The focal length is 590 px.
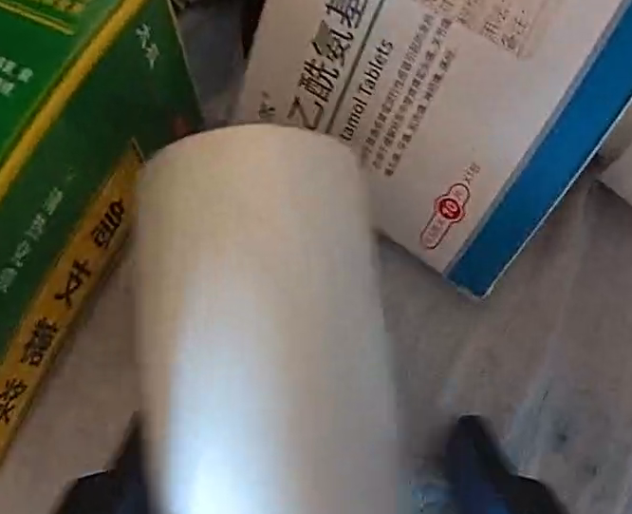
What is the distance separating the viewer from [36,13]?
3.53 inches

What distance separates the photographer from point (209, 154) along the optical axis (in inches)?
4.28

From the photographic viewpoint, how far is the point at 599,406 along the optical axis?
0.441 feet

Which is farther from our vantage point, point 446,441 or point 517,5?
point 446,441

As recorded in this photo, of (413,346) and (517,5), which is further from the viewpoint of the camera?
(413,346)

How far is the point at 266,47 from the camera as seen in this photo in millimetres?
125

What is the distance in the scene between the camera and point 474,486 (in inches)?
4.00

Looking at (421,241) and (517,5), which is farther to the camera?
(421,241)

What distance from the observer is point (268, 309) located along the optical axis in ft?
0.34

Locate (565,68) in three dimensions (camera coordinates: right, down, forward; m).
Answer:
(0.044, -0.033, 0.093)

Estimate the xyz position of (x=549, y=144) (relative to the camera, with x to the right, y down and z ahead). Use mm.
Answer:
(45, -21, 103)

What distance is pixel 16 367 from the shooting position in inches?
4.46

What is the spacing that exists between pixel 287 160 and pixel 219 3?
7.8 cm

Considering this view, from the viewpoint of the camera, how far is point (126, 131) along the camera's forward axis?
0.11 m

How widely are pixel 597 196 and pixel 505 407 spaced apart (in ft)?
0.23

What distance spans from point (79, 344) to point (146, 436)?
4.3cm

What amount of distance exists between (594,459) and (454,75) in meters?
0.10

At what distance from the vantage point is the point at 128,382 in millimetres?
132

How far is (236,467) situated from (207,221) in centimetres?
4.4

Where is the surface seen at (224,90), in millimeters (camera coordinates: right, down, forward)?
(-25, -45, 153)
